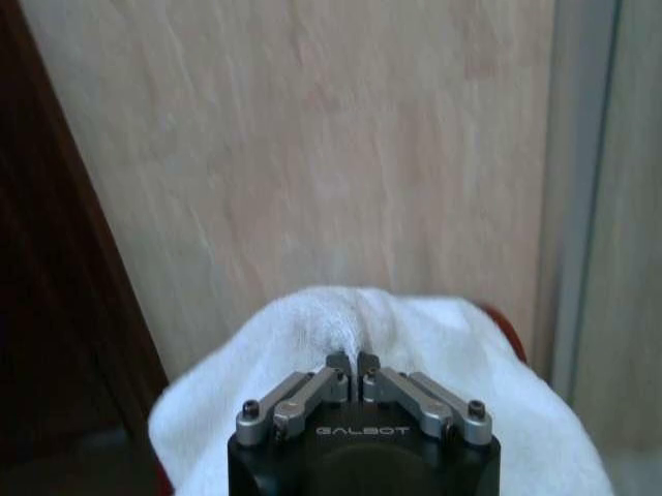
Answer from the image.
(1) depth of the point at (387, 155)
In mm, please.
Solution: About 407 millimeters.
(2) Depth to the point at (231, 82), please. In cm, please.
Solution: About 37.0 centimeters.
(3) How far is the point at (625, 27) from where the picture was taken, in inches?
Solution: About 12.7 inches.
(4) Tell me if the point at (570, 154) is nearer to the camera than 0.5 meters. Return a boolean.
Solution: True
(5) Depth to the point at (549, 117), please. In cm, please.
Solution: About 38.8 centimeters.
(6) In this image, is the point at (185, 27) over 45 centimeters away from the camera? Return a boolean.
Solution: False
